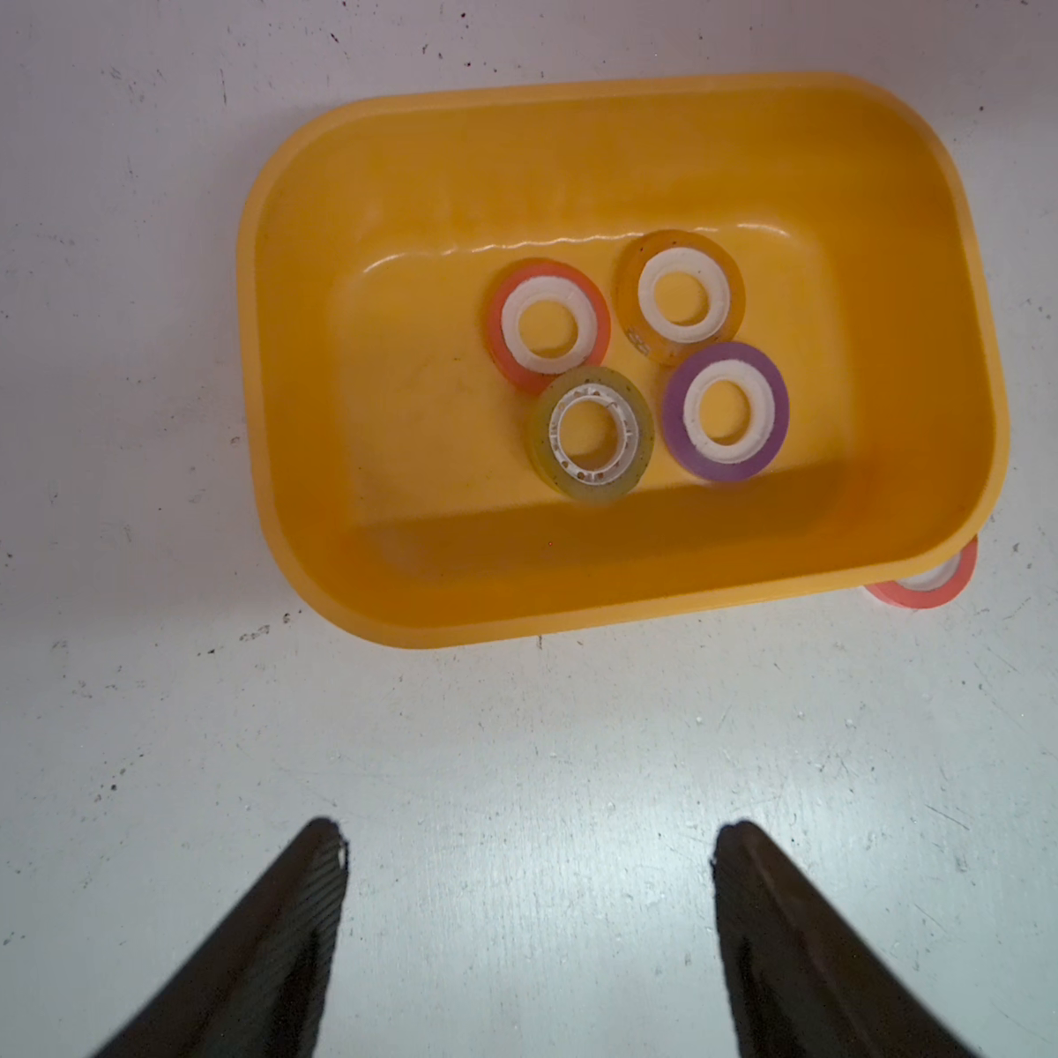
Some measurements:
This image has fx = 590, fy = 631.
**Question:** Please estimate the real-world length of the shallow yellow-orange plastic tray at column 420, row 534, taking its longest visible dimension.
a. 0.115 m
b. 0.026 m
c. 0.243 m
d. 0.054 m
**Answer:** c. 0.243 m

